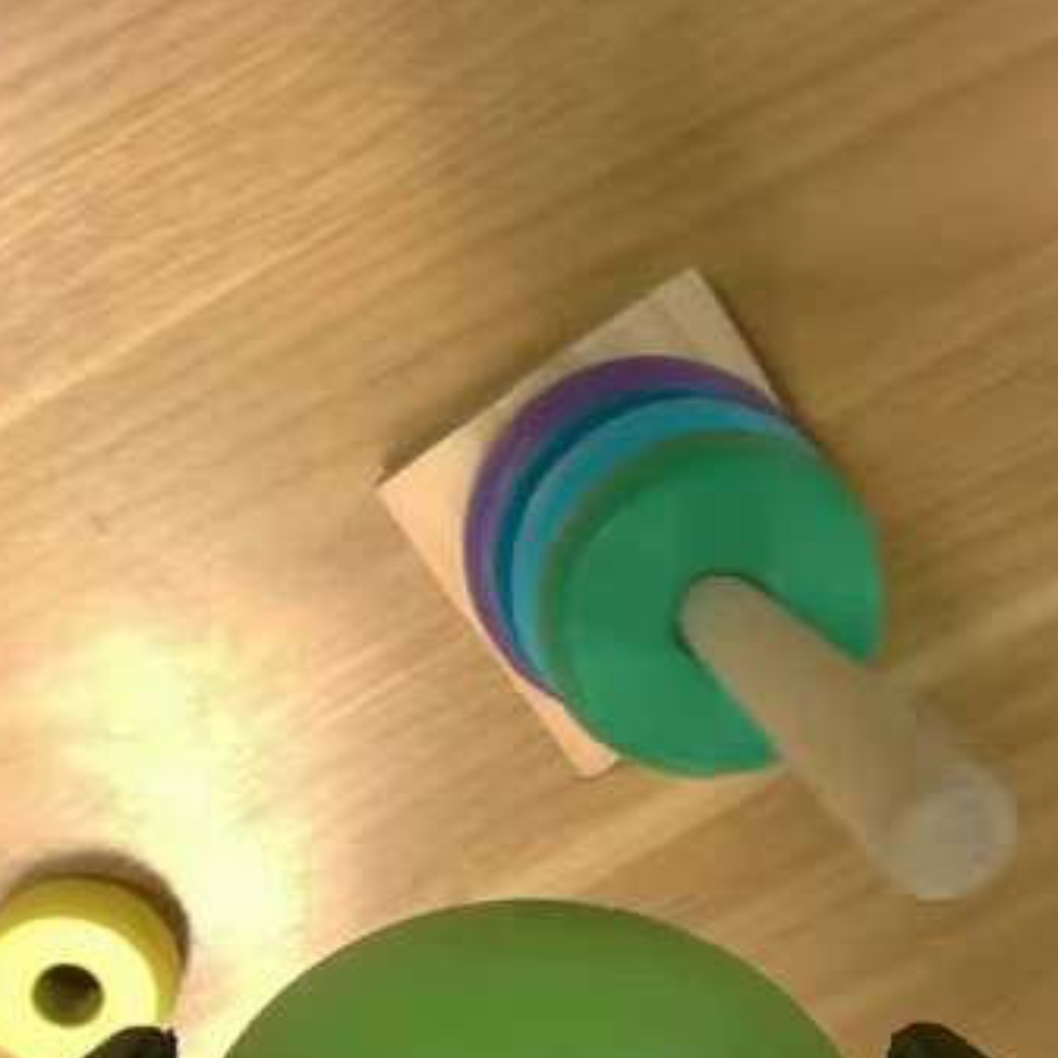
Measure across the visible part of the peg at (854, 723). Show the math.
Real size ≈ 1.5 cm
Opposite edges: (799, 776), (891, 690)
Size in the image = √((891 − 799)² + (776 − 690)²) = 126 px
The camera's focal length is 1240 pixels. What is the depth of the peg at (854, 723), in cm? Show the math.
Distance from the camera = focal length × real size ÷ size in the image = 1240 × 1.5 ÷ 126 = 14.8 cm
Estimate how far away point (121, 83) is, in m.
0.255
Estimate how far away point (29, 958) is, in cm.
29.0
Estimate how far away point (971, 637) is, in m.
0.311
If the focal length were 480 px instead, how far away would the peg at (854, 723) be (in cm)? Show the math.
Distance from the camera = focal length × real size ÷ size in the image = 480 × 1.5 ÷ 126 = 5.7 cm
